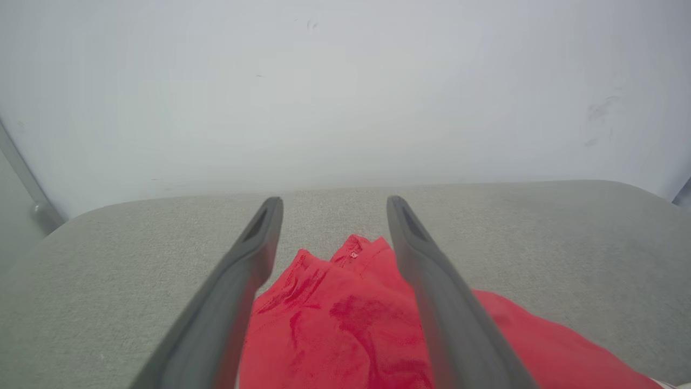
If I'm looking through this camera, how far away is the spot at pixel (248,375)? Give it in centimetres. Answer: 19.9 cm or so.
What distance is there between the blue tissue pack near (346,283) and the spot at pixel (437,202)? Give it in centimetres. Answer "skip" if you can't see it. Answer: skip
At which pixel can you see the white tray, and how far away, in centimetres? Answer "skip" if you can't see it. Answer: skip
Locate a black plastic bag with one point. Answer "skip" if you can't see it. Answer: skip
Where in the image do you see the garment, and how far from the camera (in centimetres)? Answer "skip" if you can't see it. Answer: (345,319), 21.5 cm
